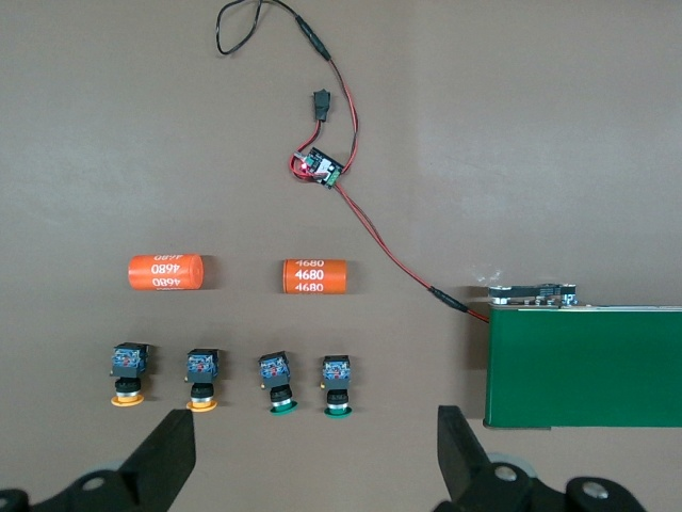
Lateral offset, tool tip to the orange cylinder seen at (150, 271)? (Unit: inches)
9in left

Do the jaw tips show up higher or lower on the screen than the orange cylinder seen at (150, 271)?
lower

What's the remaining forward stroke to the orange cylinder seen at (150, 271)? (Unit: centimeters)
35cm

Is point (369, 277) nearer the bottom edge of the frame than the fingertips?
no

